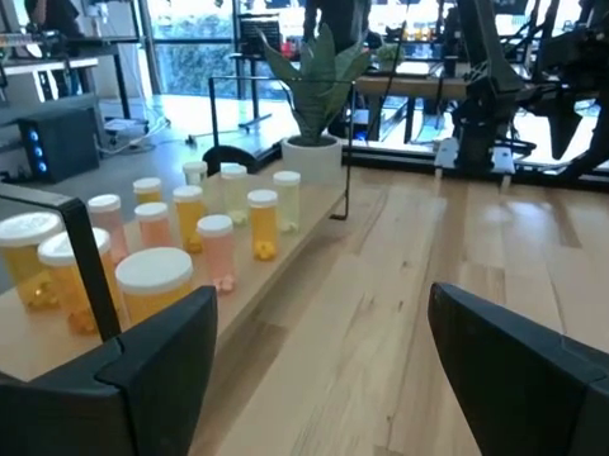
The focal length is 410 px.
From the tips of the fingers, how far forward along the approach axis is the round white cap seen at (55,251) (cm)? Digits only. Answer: 14.9
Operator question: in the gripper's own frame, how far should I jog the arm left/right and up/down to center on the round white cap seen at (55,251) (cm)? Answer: left: 16.1 and down: 4.8
